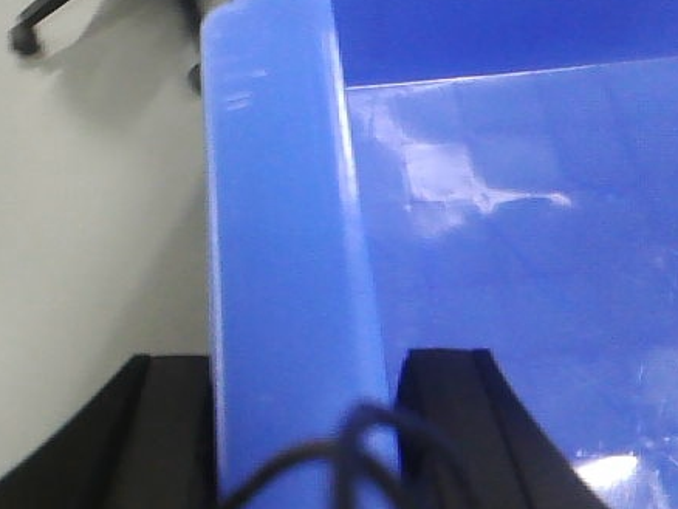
Looking at the point at column 291, row 437 and the point at column 491, row 54, the camera sits closer to the point at column 291, row 437.
Comparing how far the point at column 528, row 348 and the point at column 215, row 316 are from the camera, the farther is the point at column 528, row 348.
The point at column 610, row 105 has a depth from the camera of 0.320 m.
The distance between the lens and the point at column 587, row 460 is 0.272 m.
